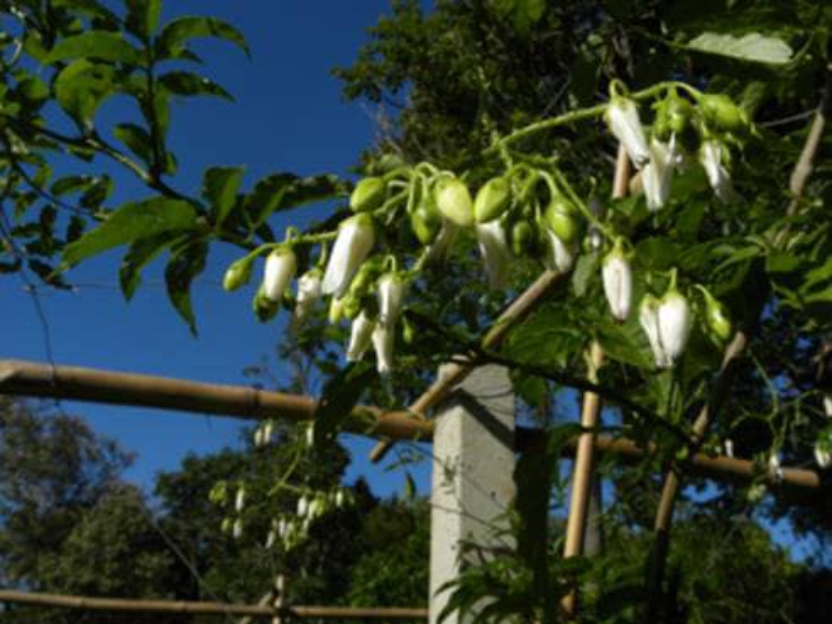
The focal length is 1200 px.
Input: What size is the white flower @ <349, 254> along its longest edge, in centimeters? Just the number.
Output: 3.8
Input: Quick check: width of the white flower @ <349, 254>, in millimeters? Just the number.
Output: 15
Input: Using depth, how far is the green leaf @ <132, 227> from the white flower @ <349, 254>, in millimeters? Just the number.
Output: 95
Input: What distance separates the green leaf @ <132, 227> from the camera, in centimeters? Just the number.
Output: 52.2
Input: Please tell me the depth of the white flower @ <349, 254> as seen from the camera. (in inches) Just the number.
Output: 20.9
